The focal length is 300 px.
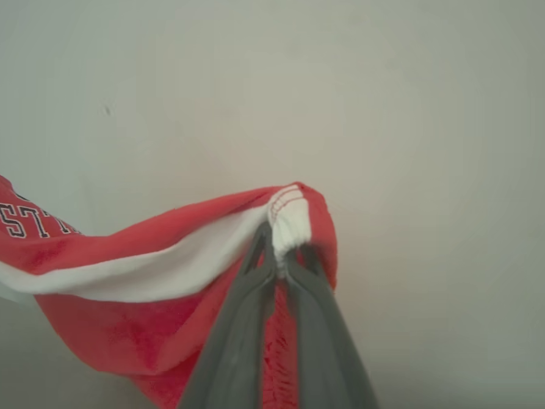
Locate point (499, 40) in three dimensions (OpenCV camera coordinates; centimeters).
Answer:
(15.9, -11.5, 20.2)

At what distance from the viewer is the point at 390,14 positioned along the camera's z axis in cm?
22.7

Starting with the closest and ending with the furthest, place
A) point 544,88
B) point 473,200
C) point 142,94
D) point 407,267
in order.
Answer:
1. point 544,88
2. point 473,200
3. point 407,267
4. point 142,94

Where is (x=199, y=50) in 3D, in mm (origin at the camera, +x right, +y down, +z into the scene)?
(-70, -149, 307)

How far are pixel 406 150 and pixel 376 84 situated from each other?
60mm

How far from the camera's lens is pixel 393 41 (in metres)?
0.232

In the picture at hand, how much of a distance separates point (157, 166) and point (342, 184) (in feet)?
0.779

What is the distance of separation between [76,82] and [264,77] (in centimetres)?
27.6

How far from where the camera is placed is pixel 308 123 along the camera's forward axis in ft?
0.929

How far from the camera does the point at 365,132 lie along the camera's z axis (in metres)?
0.263

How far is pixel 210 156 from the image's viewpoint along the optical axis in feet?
1.137

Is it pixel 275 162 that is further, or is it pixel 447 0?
pixel 275 162

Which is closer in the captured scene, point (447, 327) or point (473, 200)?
point (473, 200)

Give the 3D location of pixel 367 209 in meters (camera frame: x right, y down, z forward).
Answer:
(0.093, 0.004, 0.286)

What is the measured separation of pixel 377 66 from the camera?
242 millimetres

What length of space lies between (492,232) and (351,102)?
0.543 feet

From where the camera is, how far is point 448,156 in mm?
240

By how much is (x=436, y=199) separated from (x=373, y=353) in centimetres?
20.6

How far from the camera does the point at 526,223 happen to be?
229 mm

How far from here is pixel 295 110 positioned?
0.285 metres

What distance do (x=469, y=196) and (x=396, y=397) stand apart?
0.273m

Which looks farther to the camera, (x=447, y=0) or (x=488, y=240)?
(x=488, y=240)

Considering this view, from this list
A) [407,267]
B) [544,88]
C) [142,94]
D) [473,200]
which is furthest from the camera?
[142,94]
